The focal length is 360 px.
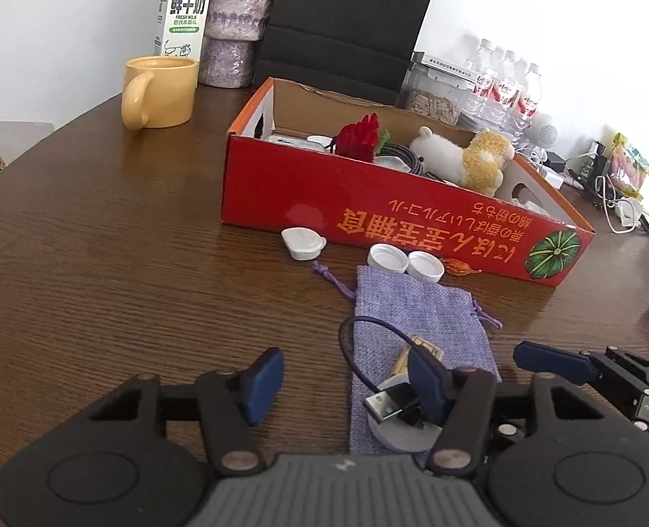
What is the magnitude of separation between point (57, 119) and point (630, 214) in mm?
1419

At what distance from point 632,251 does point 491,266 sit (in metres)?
0.482

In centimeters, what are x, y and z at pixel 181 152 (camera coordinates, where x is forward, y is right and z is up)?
(34.4, -14.9, 11.4)

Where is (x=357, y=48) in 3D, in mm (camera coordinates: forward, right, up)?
(534, 51, 364)

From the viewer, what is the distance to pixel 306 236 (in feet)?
0.824

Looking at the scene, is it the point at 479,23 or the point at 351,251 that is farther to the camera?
the point at 479,23

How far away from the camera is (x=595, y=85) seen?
2.011 feet

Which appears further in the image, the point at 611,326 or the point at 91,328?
the point at 611,326

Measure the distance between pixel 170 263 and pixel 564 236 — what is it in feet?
1.030

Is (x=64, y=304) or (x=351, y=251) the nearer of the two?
(x=64, y=304)

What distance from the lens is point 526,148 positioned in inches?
27.49

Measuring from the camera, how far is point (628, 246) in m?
0.512

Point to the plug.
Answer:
(388, 402)

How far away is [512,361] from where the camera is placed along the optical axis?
22.0 centimetres

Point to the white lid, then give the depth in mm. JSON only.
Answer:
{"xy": [402, 431], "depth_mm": 148}

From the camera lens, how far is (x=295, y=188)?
0.241m

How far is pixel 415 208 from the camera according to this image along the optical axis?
25.1 centimetres

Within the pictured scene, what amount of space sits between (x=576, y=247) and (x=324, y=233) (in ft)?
0.765

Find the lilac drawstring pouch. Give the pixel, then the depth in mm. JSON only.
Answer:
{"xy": [412, 310], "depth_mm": 226}

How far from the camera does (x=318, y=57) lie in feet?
1.797
